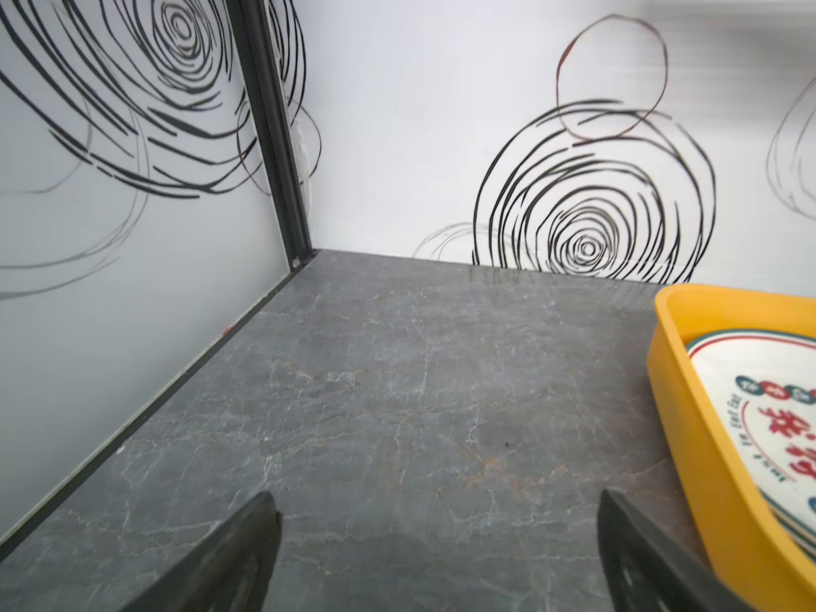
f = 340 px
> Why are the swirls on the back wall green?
The swirls on the back wall aren't green; they're mostly black.
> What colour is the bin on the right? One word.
Yellow
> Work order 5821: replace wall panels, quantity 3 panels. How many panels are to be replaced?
3 panels
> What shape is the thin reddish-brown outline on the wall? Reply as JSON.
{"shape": "circle"}
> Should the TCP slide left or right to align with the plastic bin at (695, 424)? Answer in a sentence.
Relative to my fingers, the plastic bin at (695, 424) is on my right.
